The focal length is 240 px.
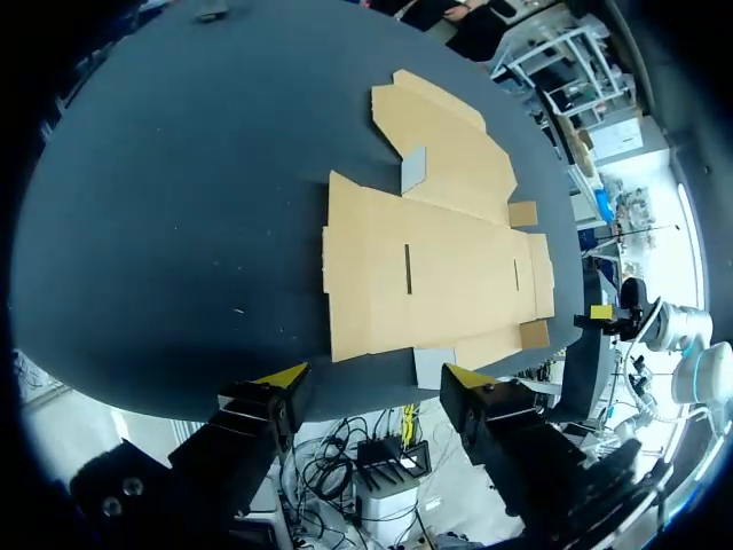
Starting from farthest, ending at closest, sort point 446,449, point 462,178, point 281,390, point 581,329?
point 446,449 → point 581,329 → point 462,178 → point 281,390

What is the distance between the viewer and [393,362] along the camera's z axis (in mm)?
198

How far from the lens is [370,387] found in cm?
18.6

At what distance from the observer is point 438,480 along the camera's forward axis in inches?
44.59

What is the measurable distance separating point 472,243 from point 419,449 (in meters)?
1.151

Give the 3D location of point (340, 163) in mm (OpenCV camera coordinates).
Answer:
(-32, -105, 192)

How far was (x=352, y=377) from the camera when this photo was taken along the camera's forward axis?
7.08 inches

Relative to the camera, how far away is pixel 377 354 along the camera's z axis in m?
0.192

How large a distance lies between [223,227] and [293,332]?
0.092 metres

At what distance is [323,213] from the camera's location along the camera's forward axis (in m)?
0.181

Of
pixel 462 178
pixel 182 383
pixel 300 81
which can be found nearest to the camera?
pixel 182 383

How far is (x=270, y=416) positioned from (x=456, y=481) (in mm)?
1894

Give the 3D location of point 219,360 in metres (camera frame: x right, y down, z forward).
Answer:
(-0.108, 0.053, 0.134)

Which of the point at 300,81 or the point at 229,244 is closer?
the point at 229,244

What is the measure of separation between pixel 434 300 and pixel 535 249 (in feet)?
0.775

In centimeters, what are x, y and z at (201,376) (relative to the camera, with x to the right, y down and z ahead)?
(-12.2, 6.5, 12.5)

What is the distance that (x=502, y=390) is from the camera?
7.6 cm

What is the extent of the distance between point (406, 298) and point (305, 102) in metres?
0.215

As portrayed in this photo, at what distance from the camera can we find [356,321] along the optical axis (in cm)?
17.6

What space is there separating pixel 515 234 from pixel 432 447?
1.289 metres

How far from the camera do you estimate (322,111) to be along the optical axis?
187mm

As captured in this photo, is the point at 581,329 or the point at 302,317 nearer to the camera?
the point at 302,317

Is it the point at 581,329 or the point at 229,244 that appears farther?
the point at 581,329
